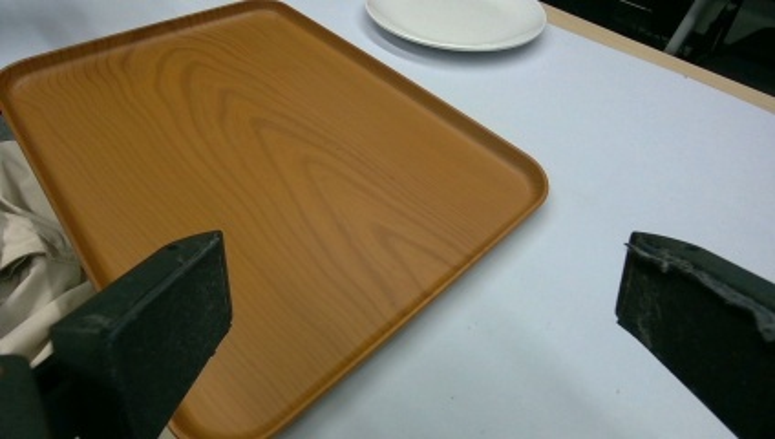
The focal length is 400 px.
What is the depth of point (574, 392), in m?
0.195
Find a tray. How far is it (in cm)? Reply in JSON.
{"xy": [211, 121], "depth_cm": 30.9}
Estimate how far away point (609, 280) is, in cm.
23.8
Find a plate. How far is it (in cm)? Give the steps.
Position in the image: (454, 24)
Edges: (381, 25), (543, 25)
Size in pixels = 543 − 381 = 162 px
Physical size ≈ 17.5 cm
Depth = focal length × physical size / size in pixels = 400 × 17.5 / 162 = 43.2 cm
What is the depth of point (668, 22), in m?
1.535
